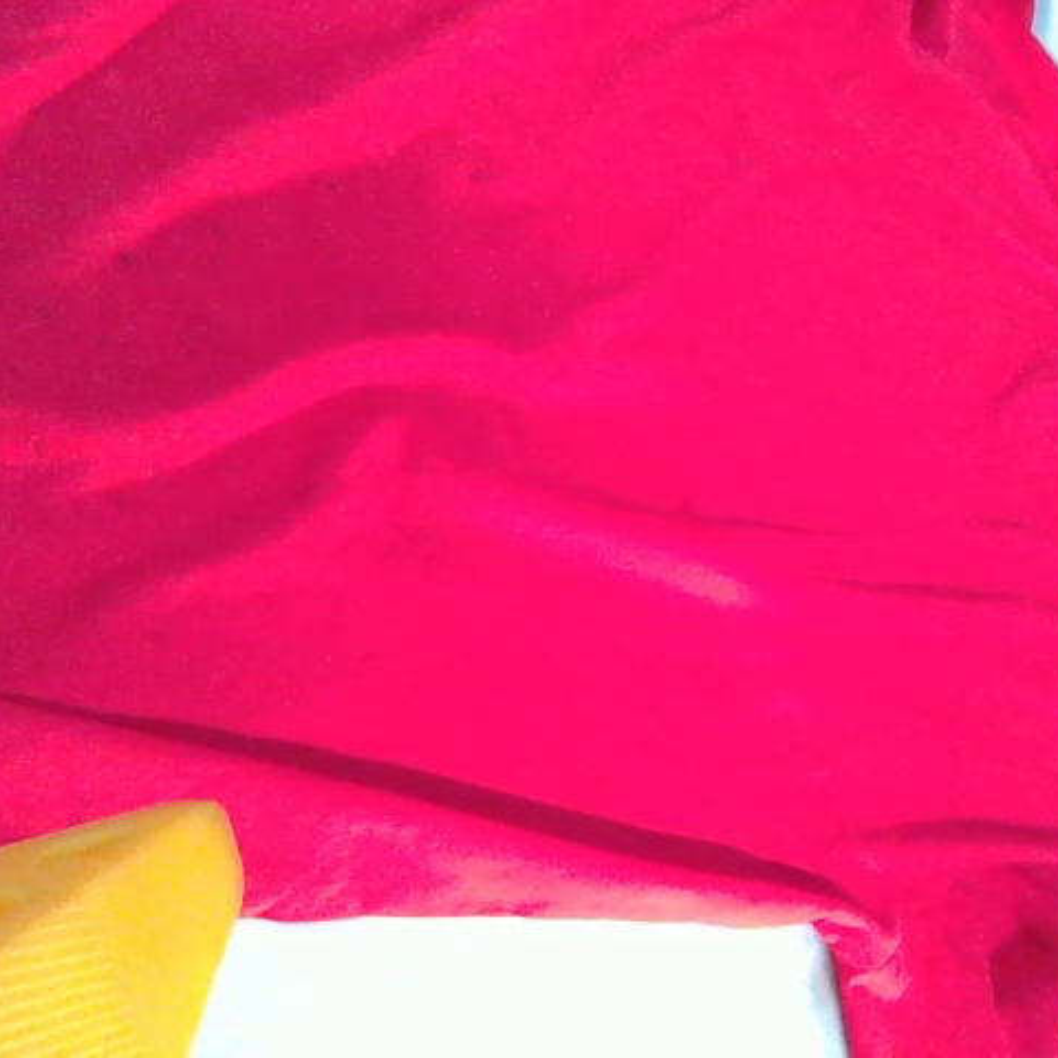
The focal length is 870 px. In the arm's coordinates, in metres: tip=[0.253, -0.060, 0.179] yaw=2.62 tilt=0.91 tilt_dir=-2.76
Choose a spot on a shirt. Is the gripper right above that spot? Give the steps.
Shirt: at (556, 441)
Going straight down, the gripper lands at: (257, 775)
Gap right in the image ≈ 0.082 m
Gap up in the image ≈ 0.105 m
Image right, in the arm's axes = (cos(yaw), sin(yaw)) = (cos(2.62), sin(2.62)) = (-0.867, 0.498)
Image up, in the arm's axes = (-sin(yaw), cos(yaw)) = (-0.498, -0.867)
Move = gap right * image right + gap up * image up = 0.082 * (-0.867, 0.498) + 0.105 * (-0.498, -0.867) = (-0.123, -0.050) m
Goal = tip + move = (0.253, -0.060) + (-0.123, -0.050) = (0.130, -0.110) m
Distance to move = sqrt((-0.123)^2 + (-0.050)^2) = 0.133 m
Lined up (within 0.02 m)? 0.133 >= 0.02, so no
